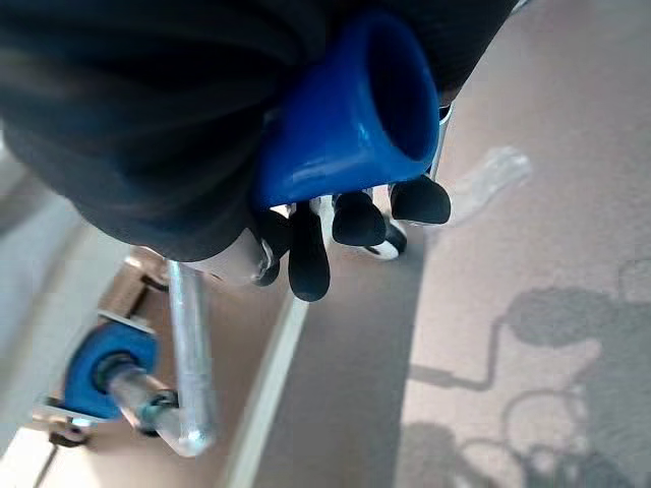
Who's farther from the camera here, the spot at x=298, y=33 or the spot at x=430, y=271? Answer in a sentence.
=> I'd go with the spot at x=430, y=271.
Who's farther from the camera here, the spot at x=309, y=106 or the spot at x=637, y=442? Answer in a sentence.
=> I'd go with the spot at x=637, y=442.
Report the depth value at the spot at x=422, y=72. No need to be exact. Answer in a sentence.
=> It's about 72 millimetres away.
